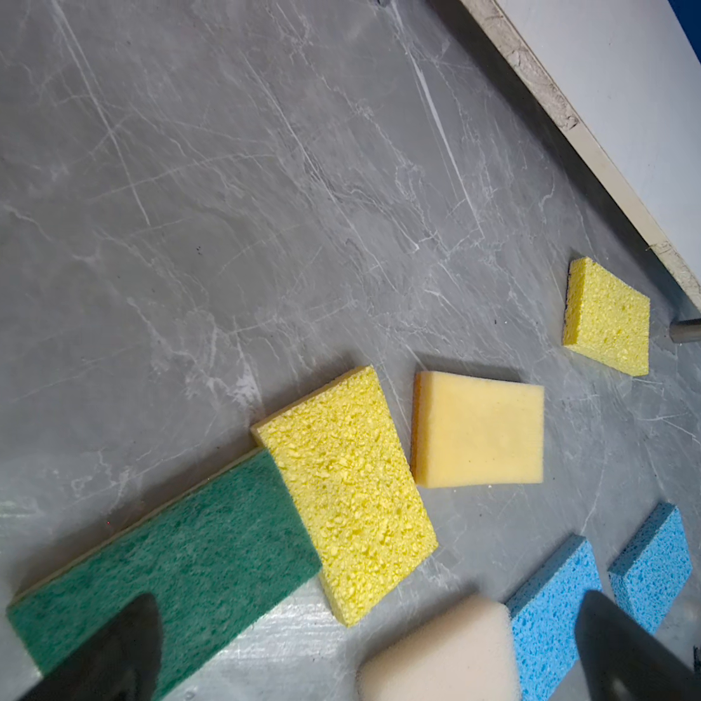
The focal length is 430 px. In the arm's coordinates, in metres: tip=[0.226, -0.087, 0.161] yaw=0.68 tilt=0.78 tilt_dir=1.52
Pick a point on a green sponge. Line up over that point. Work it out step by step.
Green sponge: at (185, 560)
Going straight down, the gripper lands at: (224, 508)
Offset right in the picture: about -0.016 m
Offset up in the picture: about -0.019 m
Picture right, in the arm's axes = (cos(yaw), sin(yaw)) = (cos(0.68), sin(0.68)) = (0.778, 0.629)
Picture up, in the arm's axes = (-sin(yaw), cos(yaw)) = (-0.629, 0.778)
Move = offset right * picture right + offset up * picture up = -0.016 * (0.778, 0.629) + (-0.019) * (-0.629, 0.778) = (0.000, -0.025) m
Goal = tip + move = (0.226, -0.087) + (0.000, -0.025) = (0.226, -0.112) m
Distance to move = sqrt(0.000^2 + (-0.025)^2) = 0.025 m
Lined up to begin with (within 0.02 m)? 0.025 >= 0.02, so no
